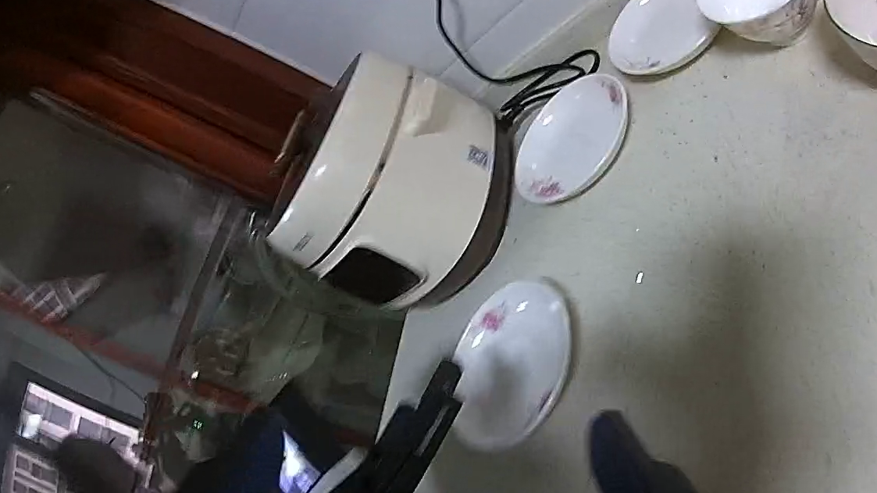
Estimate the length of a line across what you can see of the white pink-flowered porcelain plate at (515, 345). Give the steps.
True size ~ 14.8 cm
Edges: (511, 446), (513, 283)
Size in pixels = sqrt((513 - 511)**2 + (446 - 283)**2) = 163 px
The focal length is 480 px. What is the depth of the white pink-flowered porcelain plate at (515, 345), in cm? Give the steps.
Depth = focal length * true size / size in pixels = 480 * 14.8 / 163 = 43.6 cm
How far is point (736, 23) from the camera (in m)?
0.26
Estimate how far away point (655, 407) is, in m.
0.28
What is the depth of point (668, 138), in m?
0.35
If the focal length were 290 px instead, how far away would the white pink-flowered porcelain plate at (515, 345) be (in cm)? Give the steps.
Depth = focal length * true size / size in pixels = 290 * 14.8 / 163 = 26.3 cm
